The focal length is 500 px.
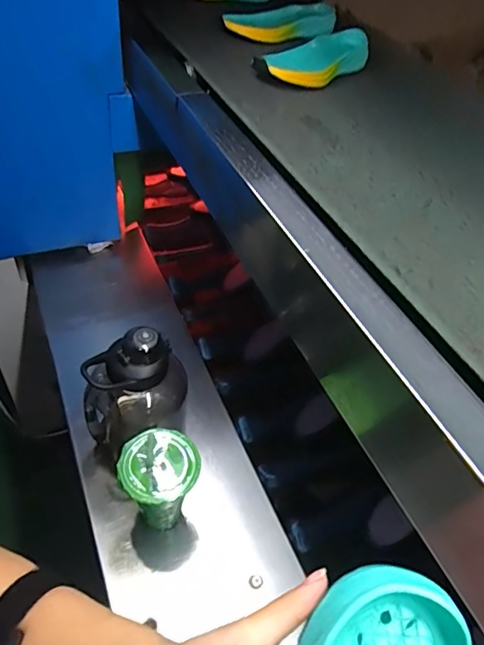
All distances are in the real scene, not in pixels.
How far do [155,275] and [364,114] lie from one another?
58.9 centimetres

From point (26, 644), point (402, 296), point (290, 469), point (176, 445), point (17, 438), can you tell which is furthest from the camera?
point (17, 438)

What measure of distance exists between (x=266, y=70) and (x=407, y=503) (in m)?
0.65

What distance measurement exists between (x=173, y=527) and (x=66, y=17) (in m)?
0.73

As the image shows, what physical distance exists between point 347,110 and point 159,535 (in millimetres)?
618

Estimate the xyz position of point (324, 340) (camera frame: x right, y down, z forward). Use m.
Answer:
(0.113, 0.024, 0.686)

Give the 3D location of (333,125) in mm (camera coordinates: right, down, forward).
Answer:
(115, -247, 626)

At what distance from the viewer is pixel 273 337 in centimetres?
93.9

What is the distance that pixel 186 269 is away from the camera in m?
1.14

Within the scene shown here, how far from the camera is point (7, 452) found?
5.355ft

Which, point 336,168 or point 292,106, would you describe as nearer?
point 336,168

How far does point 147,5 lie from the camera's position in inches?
33.15

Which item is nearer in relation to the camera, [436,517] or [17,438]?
[436,517]

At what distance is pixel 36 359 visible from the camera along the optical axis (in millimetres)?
1188

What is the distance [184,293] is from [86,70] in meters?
0.47

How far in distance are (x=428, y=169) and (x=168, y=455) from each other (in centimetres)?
44.9

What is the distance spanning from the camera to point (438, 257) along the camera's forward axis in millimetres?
451

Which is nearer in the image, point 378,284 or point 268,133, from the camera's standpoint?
point 378,284

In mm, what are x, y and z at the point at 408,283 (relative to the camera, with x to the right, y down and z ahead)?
(141, -33, 423)

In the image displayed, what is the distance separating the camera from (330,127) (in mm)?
625

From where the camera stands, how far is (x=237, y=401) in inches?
35.51

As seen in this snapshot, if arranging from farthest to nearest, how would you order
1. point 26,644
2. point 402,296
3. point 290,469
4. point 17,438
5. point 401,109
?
point 17,438 → point 290,469 → point 401,109 → point 402,296 → point 26,644

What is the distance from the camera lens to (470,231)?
0.49m
